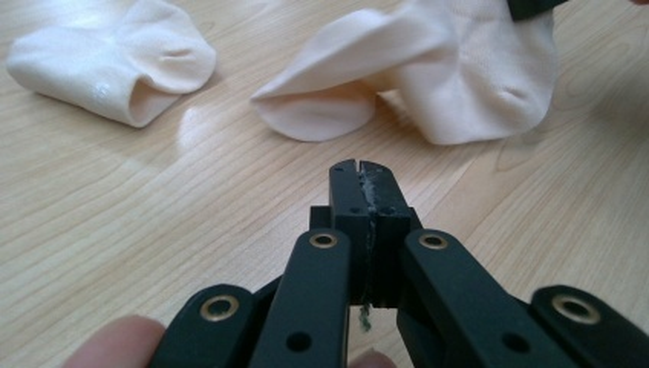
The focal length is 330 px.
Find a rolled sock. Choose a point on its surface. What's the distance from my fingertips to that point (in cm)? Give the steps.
Where the fingertips would meet: at (352, 206), depth ≈ 11.4 cm
Rolled sock: at (115, 65), depth ≈ 17.0 cm
Forward = object depth - fingertip depth = 17.0 - 11.4 = 5.6 cm
Right of the fingertips ≈ -11.7 cm
Down from the fingertips ≈ -6.9 cm
Straight-line distance = sqrt(forward^2 + right^2 + down^2) = sqrt(5.6^2 + (-11.7)^2 + (-6.9)^2) = 14.7 cm
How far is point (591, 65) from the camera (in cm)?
24.3
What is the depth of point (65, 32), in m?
0.19
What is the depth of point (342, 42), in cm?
14.9
